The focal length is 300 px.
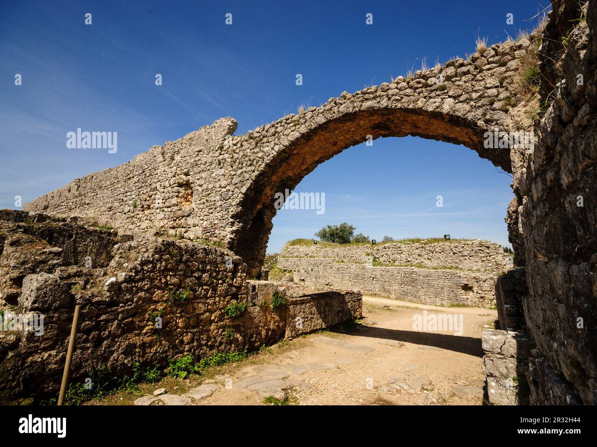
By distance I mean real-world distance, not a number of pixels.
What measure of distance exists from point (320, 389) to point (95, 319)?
11.5ft

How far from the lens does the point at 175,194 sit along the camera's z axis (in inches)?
429

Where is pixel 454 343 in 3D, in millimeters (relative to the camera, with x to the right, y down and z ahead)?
(4271, 3286, 8213)

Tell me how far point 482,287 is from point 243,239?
13394 mm

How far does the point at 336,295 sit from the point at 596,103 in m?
9.29

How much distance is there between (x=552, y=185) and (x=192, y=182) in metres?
10.3

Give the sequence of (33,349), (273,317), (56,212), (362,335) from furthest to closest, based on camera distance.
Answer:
(56,212) > (362,335) > (273,317) > (33,349)

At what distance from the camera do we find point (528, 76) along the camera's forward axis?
5.59 m

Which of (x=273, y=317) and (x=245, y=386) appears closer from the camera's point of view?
(x=245, y=386)

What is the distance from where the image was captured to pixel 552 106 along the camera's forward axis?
2324mm

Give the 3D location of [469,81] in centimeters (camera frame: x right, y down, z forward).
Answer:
(378, -314, 661)

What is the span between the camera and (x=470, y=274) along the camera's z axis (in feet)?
53.4

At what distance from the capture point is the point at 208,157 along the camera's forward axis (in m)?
10.6

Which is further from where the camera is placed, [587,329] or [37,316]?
[37,316]

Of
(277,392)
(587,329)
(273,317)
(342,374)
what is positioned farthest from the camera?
(273,317)

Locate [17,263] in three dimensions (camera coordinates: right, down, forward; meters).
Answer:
(-3.70, 0.52, 3.96)

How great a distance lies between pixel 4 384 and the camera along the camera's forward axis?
3.21 metres

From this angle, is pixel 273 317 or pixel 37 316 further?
pixel 273 317

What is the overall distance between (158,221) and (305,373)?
8.10m

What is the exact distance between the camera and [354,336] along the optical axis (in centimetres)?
897

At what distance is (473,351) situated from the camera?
287 inches
